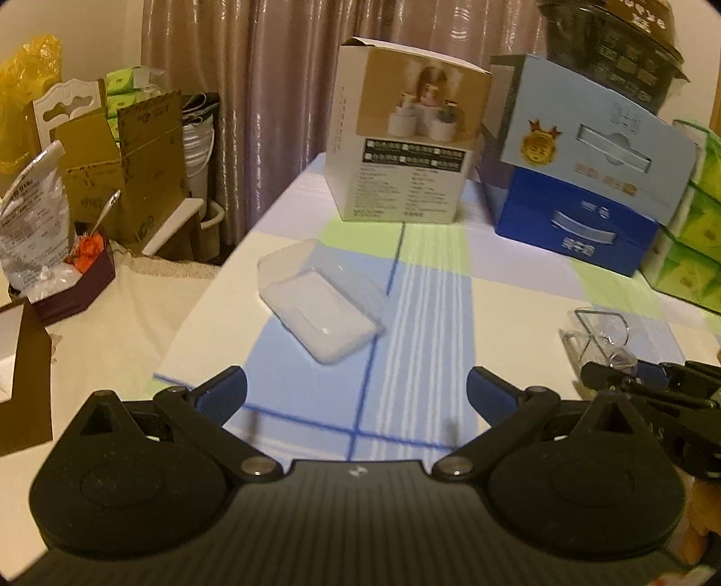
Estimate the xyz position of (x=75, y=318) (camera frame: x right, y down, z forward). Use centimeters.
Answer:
(-59.1, 6.5, 51.6)

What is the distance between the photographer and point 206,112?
103.8 cm

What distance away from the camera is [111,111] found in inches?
30.34

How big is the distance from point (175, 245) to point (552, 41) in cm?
110.4

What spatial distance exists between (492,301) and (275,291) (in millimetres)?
184

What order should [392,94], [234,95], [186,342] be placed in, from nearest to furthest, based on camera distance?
[186,342]
[392,94]
[234,95]

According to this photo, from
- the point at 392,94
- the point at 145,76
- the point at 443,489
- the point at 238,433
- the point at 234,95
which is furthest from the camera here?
the point at 234,95

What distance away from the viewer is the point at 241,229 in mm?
1482

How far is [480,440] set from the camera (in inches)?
2.68

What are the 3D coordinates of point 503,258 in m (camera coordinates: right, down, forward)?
(0.157, -0.032, 0.340)

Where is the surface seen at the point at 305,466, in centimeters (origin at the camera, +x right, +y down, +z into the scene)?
(-1.1, 3.5, 6.0)

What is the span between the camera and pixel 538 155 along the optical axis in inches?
12.10

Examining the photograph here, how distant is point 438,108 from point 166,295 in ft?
1.95

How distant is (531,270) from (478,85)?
0.20 meters

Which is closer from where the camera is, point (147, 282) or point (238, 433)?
point (238, 433)

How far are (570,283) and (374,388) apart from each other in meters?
0.27

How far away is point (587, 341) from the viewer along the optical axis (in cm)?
25.1

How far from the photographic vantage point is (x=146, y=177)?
0.78 metres

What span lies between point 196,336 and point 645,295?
51.3 centimetres

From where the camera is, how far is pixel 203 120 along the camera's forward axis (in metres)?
1.03

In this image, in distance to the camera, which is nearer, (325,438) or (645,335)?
(325,438)

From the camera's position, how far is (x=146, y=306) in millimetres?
574

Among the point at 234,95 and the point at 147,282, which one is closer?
the point at 147,282
